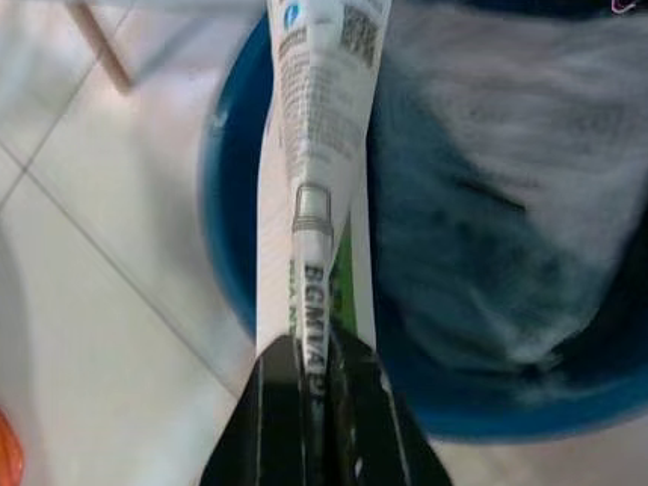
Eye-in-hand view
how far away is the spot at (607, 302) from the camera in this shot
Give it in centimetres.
Estimated at 49 cm.

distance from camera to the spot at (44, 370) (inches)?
Around 31 in.

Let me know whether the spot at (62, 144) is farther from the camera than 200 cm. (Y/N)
N

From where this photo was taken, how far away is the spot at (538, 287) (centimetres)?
Looks like 50 cm.

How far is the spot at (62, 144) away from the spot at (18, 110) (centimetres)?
It comes to 11 cm.

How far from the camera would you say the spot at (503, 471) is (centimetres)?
About 57 cm.

